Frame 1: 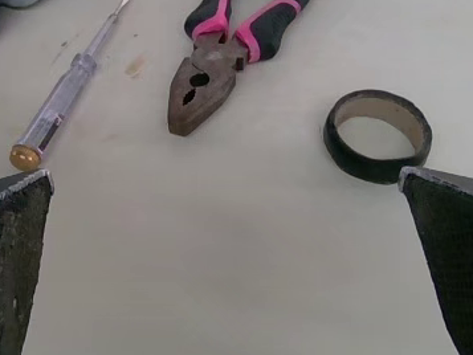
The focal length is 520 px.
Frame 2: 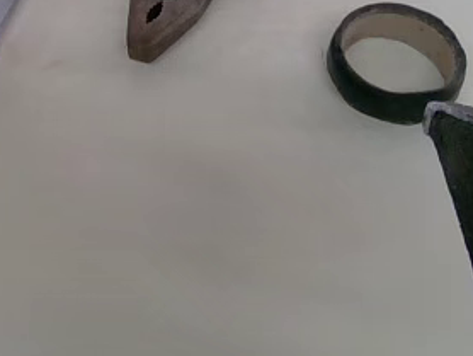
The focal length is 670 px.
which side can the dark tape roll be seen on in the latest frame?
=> right
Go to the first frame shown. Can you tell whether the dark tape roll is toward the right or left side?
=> right
